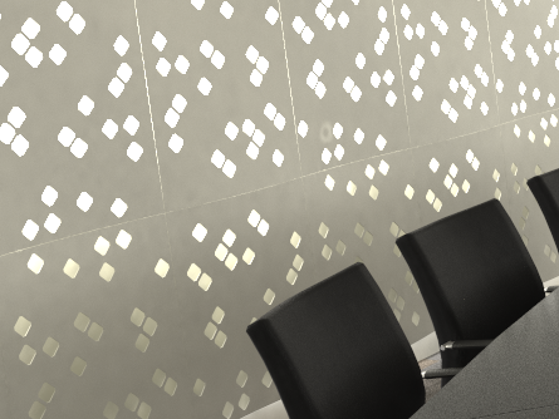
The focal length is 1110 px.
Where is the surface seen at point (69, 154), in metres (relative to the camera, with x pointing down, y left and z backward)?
(-0.14, 0.53, -2.81)

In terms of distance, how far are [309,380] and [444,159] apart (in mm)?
2456

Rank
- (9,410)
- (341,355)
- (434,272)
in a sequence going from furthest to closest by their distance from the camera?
(9,410) → (434,272) → (341,355)

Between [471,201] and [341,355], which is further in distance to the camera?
[471,201]

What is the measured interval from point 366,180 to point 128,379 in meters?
1.21

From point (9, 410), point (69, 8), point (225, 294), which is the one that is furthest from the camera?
point (225, 294)

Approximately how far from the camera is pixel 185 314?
3.10 m

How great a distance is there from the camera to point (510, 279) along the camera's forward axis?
2.49 metres

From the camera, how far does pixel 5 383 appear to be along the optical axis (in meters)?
2.64

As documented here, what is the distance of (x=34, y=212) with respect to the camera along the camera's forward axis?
2728 mm

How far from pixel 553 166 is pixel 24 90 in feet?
8.71

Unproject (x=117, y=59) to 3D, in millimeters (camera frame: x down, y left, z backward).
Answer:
(-398, 428, -2915)

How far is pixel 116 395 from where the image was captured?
290 cm

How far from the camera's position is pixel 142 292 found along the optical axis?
9.81 feet

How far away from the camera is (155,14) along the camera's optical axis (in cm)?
303

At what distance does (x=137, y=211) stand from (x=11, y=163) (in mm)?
435

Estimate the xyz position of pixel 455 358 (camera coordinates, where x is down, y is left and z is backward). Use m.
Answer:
(0.29, -0.34, -2.24)

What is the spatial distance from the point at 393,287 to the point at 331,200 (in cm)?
42

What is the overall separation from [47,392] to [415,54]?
1.86 m

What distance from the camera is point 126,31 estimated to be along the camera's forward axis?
9.65ft

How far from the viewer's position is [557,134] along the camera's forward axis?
15.5 feet

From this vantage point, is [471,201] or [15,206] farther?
[471,201]

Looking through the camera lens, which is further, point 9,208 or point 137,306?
point 137,306
